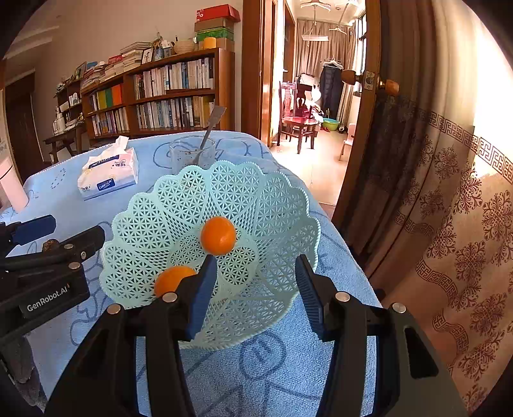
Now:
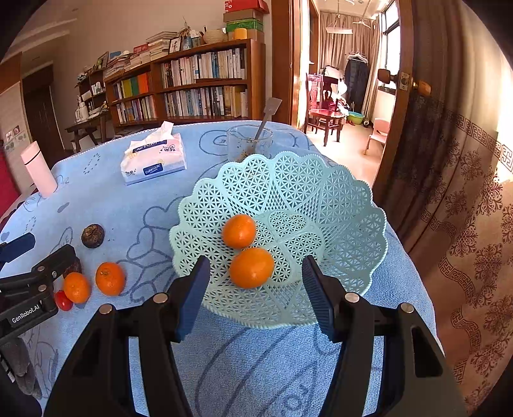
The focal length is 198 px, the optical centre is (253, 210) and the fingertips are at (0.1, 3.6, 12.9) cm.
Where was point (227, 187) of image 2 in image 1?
[162, 201]
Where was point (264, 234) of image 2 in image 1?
[196, 249]
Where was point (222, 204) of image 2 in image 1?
[157, 218]
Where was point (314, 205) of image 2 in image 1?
[250, 216]
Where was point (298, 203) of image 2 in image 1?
[235, 214]
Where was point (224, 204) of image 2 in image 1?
[160, 218]
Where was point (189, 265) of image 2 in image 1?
[116, 279]
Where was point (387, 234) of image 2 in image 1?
[334, 246]
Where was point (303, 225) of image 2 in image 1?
[237, 238]
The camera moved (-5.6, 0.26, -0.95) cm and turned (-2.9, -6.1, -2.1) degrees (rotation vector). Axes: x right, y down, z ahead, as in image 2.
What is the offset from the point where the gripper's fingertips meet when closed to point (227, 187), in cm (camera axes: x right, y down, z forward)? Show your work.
In image 1: (162, 201)
Lens distortion: too large to triangulate
Estimated depth ≈ 25.4 cm
Right of the camera ≈ -3.5 cm
Down from the camera ≈ -2.9 cm
Offset = (right, down, depth) - fingertips = (-3.5, -2.9, 25.4) - (0.1, 3.6, 12.9) = (-3.6, -6.5, 12.5) cm
Between the fingers? no
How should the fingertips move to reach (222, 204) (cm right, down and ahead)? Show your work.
In image 1: (157, 218)
Lens distortion: too large to triangulate
Estimated depth ≈ 24.8 cm
Right of the camera = (x - centre x) · depth / focal length = (222 - 253) · 24.8 / 198 = -3.9 cm
Down from the camera = (y - centre y) · depth / focal length = (204 - 210) · 24.8 / 198 = -0.8 cm
Offset = (right, down, depth) - fingertips = (-3.9, -0.8, 24.8) - (0.1, 3.6, 12.9) = (-4.0, -4.4, 11.9) cm
Between the fingers? no
